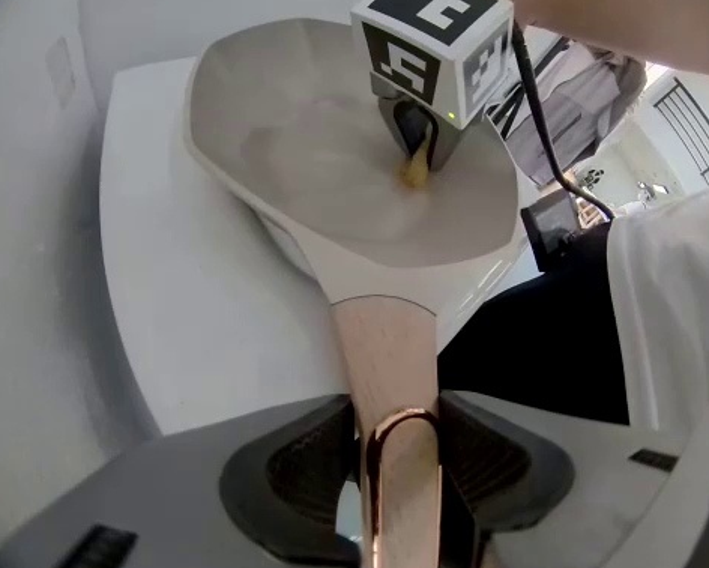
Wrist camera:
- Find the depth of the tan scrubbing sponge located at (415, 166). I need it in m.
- The depth of the tan scrubbing sponge located at (415, 166) is 0.232 metres.
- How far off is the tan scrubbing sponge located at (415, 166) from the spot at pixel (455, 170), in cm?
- The distance from the spot at pixel (455, 170) to the tan scrubbing sponge located at (415, 166) is 5.3 centimetres.
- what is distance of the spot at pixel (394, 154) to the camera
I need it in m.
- In camera coordinates, the spot at pixel (394, 154) has a depth of 0.249 metres.
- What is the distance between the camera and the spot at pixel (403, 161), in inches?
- The spot at pixel (403, 161) sits 9.8 inches from the camera.
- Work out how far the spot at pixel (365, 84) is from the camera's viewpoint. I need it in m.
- The spot at pixel (365, 84) lies at roughly 0.219 metres from the camera.
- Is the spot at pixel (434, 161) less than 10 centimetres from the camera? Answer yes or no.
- No
